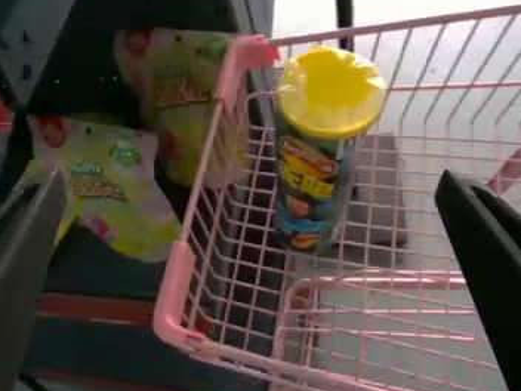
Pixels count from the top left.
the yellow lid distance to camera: 32 centimetres
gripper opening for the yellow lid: 7 centimetres
